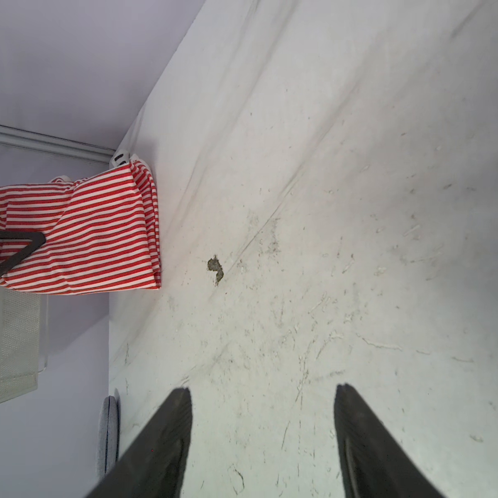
### L/R offset to the striped cloth seen at (x=96, y=216) from the tips? Roughly is fine.
Left 24 centimetres.

### What distance is the striped cloth seen at (x=96, y=216) from the camera at? Roughly is fine.
41 centimetres.

